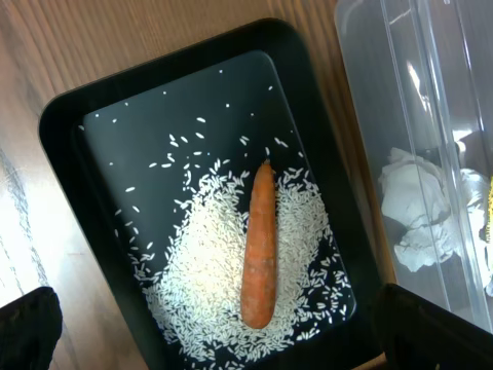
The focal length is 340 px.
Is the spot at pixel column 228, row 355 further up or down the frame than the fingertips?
down
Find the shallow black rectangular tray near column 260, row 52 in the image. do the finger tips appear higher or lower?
lower
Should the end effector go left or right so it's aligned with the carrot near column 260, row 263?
right
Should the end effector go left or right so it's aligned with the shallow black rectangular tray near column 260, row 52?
right
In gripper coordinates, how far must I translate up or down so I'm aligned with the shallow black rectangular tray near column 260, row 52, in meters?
up: 0.051 m
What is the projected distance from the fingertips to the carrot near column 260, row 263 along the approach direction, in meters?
0.133 m
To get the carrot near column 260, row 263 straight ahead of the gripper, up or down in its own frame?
down
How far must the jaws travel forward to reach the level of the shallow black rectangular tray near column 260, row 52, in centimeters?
21.0 cm
